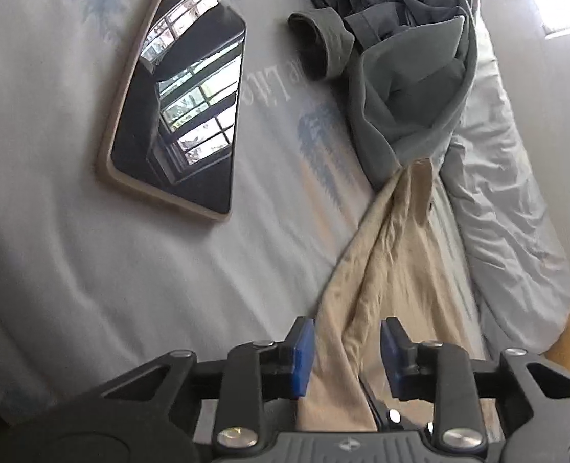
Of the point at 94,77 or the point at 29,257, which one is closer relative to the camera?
the point at 29,257

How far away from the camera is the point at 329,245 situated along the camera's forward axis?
0.293m

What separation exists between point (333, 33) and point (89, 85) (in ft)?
0.778

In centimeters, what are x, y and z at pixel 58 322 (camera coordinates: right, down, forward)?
(-8.8, 3.4, 12.5)

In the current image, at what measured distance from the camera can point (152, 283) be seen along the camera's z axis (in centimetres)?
16.3

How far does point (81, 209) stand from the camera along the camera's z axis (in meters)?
0.140

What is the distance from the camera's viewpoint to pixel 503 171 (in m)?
0.925

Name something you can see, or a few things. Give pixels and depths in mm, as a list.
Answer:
- blue-grey bedspread (46, 233): 127 mm
- phone (179, 100): 185 mm
- pale rumpled quilt (506, 208): 938 mm

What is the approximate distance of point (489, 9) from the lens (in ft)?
3.529

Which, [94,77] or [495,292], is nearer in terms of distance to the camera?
[94,77]

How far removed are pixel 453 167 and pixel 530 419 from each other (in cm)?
82.7

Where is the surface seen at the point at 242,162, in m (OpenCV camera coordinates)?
(-0.027, -0.042, 0.232)

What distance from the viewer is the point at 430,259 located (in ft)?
1.410

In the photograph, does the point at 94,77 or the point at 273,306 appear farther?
the point at 273,306

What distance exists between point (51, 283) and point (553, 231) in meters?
1.409

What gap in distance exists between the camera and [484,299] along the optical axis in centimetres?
82.3

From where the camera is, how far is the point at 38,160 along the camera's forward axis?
0.127 metres

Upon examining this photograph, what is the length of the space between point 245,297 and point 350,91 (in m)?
0.251
